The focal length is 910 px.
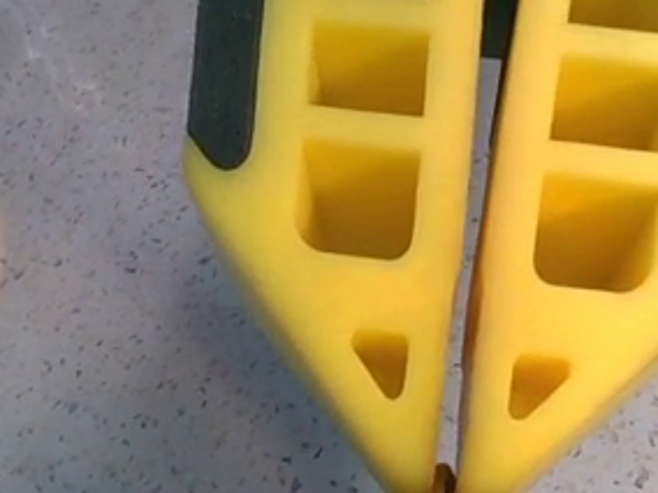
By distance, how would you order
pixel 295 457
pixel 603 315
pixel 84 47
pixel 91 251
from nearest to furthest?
1. pixel 603 315
2. pixel 295 457
3. pixel 91 251
4. pixel 84 47

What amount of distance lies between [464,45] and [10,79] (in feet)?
1.506

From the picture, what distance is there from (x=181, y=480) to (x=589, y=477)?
0.127 metres

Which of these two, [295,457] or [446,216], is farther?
[295,457]

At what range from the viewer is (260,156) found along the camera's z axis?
82 mm

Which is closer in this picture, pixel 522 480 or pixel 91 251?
pixel 522 480

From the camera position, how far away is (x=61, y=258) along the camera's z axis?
1.253 feet

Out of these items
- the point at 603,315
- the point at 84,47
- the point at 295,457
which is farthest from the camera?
the point at 84,47

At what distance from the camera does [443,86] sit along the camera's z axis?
0.263 feet

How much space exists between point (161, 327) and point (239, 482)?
3.08 inches

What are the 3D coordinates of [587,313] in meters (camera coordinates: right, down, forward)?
(0.023, 0.006, 0.078)

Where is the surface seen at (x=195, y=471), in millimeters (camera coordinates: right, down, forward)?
(-41, 71, 289)

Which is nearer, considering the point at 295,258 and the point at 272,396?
the point at 295,258

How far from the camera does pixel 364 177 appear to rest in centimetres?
8.4

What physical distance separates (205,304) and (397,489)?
0.861 ft

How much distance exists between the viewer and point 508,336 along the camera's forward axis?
0.078 metres

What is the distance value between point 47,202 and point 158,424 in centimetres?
14.7

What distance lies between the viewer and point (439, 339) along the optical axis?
0.260ft

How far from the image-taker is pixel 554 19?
7.9 cm

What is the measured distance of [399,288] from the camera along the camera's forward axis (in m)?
0.080

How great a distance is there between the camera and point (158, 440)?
30.2cm

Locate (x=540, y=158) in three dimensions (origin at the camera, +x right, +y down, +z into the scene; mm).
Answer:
(19, -8, 79)

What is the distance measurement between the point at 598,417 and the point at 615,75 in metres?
0.031
